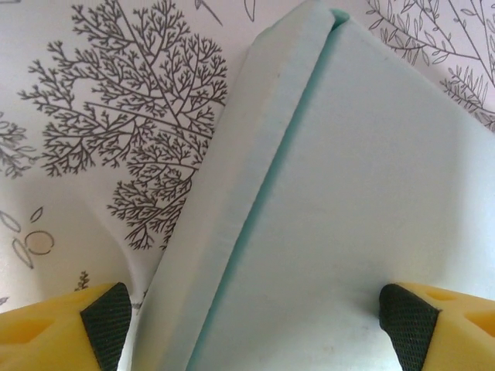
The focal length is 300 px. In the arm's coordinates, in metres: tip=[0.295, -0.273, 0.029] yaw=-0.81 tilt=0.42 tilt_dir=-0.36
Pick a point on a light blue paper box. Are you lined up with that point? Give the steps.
Light blue paper box: pixel (344, 185)
Where the gripper would land: (255, 296)
Error right in the picture ≈ 0.019 m
Error up in the picture ≈ 0.037 m
Picture right, in the arm's axes = (cos(yaw), sin(yaw)) = (cos(-0.81), sin(-0.81)) = (0.689, -0.724)
Picture up, in the arm's axes = (-sin(yaw), cos(yaw)) = (0.724, 0.689)
Move = error right × picture right + error up × picture up = 0.019 × (0.689, -0.724) + 0.037 × (0.724, 0.689) = (0.040, 0.012) m
Target = tip + move = (0.295, -0.273) + (0.040, 0.012) = (0.335, -0.261) m
Distance to move = √(0.040² + 0.012²) = 0.042 m
Lined up (within 0.02 m)? 0.042 ≥ 0.02, so no
